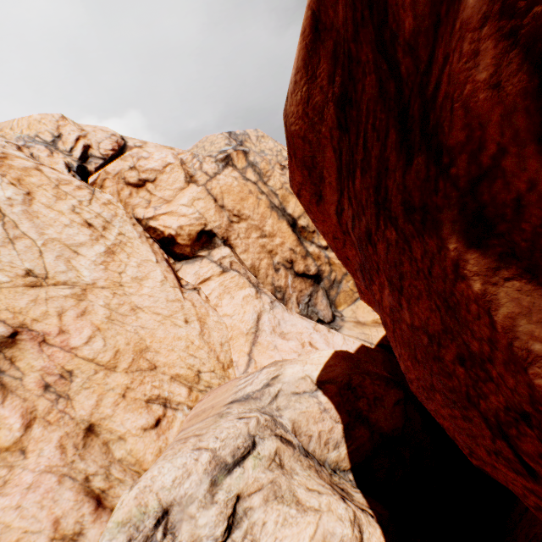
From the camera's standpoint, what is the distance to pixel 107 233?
15844 mm

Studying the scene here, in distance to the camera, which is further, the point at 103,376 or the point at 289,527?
the point at 103,376

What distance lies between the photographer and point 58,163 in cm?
1856

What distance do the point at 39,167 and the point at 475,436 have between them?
2112 cm

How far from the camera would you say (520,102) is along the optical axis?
1.14 metres

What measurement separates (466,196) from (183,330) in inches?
546

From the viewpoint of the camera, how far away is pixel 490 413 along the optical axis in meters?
2.10

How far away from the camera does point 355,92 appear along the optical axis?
264 cm

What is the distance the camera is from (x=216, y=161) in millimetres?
22344

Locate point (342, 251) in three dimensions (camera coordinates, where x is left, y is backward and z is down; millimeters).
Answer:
(-1222, -4629, -340)

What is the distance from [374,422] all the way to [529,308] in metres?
9.35

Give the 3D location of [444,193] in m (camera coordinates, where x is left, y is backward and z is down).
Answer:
(-1.05, -1.64, -0.47)

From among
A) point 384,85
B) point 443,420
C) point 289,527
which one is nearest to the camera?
point 384,85

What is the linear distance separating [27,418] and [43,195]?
11.5 metres

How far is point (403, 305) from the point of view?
284 cm

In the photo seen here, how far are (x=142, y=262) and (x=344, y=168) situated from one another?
1519 centimetres

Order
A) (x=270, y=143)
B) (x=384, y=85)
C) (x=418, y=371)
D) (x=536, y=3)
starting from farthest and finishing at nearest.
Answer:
1. (x=270, y=143)
2. (x=418, y=371)
3. (x=384, y=85)
4. (x=536, y=3)

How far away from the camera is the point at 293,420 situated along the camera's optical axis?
8359 millimetres

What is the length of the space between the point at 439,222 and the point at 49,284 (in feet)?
49.0

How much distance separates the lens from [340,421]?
8.71m

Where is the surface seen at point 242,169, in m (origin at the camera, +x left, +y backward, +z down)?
(2.41, -23.06, -8.61)

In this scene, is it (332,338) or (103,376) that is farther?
(332,338)
